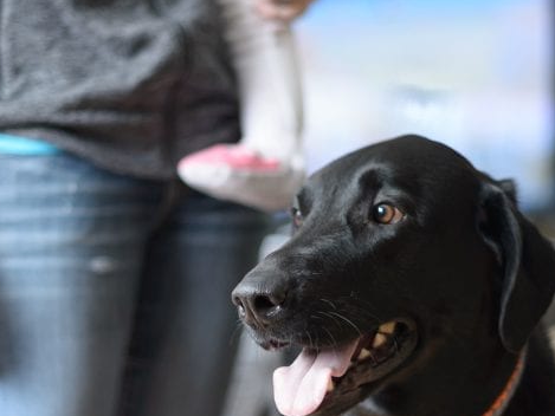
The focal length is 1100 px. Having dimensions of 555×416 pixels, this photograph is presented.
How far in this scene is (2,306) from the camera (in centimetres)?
104

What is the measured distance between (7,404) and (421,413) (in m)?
0.44

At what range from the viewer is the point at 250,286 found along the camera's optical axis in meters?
0.98

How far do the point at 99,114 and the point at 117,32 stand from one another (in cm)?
9

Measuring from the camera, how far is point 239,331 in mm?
1185

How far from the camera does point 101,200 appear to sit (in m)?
1.06

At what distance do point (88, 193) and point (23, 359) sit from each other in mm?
171

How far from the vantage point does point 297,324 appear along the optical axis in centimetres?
101

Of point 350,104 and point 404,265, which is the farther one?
point 350,104

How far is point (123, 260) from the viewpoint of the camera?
1067mm

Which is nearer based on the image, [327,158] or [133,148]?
[133,148]

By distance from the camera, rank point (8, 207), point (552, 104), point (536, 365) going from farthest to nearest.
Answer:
1. point (552, 104)
2. point (536, 365)
3. point (8, 207)

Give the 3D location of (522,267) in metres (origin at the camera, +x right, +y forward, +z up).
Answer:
(0.25, 1.15, -0.06)

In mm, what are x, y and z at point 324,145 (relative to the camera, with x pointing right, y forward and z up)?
(154, 3600, 202)

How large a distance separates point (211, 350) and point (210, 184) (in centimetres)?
19

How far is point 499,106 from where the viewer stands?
3.58 m

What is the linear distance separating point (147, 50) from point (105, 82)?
0.06 meters

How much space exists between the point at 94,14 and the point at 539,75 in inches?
106

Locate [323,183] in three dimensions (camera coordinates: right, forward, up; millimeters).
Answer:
(50, 1196, 26)

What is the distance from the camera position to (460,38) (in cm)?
362

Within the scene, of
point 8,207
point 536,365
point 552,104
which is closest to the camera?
point 8,207

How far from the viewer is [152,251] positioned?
115 centimetres
